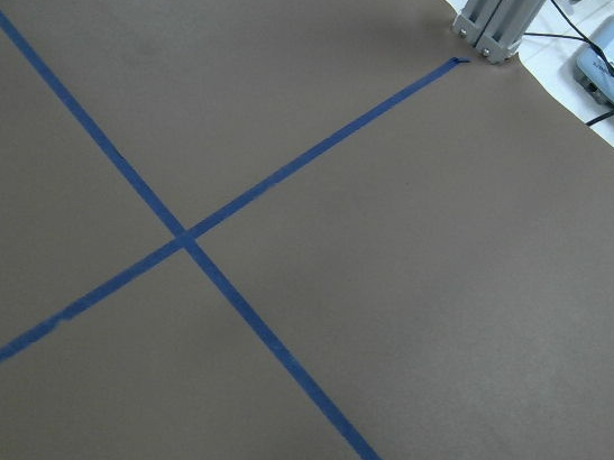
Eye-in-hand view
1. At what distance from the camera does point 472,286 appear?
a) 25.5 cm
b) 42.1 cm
b
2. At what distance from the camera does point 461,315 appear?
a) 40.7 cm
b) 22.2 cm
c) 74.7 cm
a
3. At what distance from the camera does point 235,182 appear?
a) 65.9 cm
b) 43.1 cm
b
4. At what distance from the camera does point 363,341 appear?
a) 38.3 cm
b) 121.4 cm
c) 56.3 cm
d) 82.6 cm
a
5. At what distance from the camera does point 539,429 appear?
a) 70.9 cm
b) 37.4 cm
b
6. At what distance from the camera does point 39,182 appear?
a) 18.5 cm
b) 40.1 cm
b
